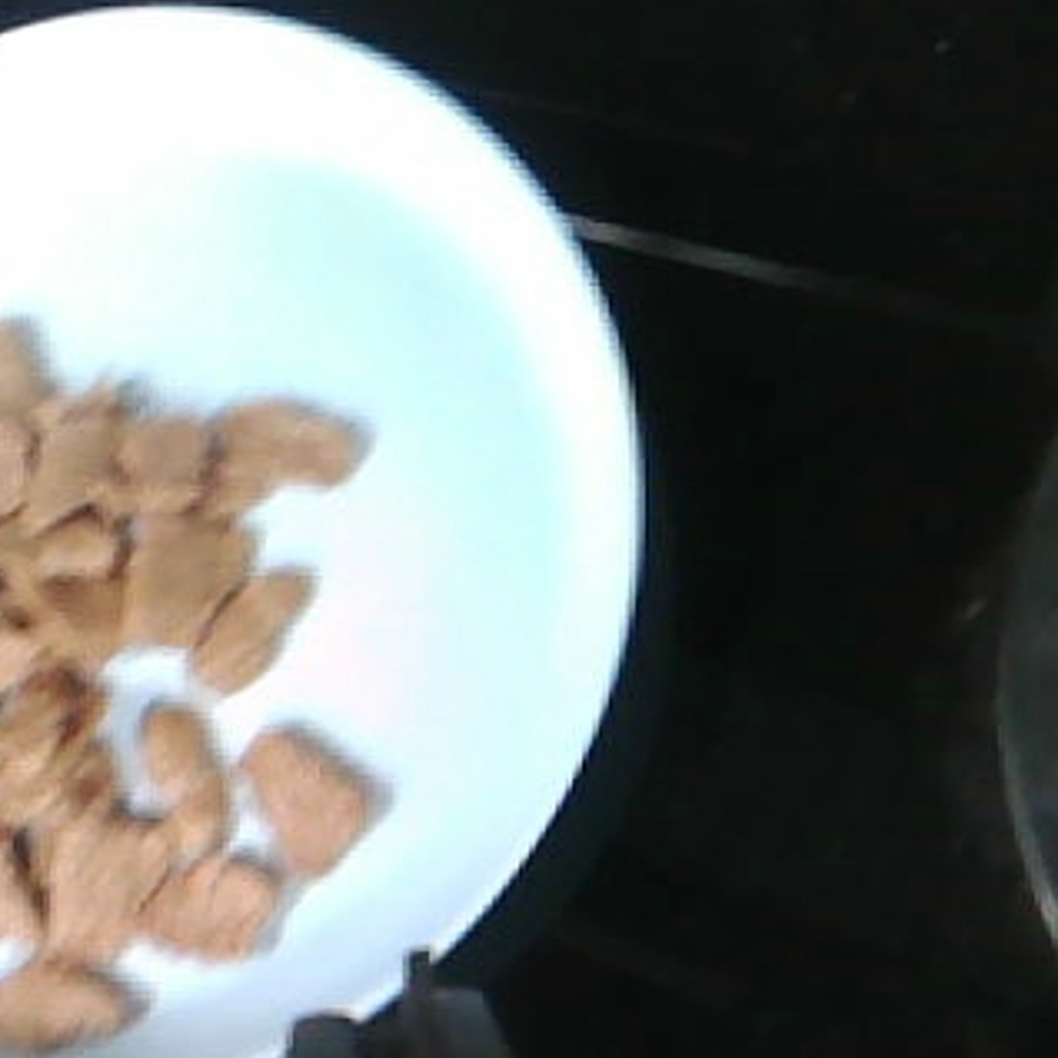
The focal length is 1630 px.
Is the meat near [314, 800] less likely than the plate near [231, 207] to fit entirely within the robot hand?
no
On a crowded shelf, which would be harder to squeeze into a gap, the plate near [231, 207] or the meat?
the plate
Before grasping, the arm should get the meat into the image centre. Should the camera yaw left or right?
left
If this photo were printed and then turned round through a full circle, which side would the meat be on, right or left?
left
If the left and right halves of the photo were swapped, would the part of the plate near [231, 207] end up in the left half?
no
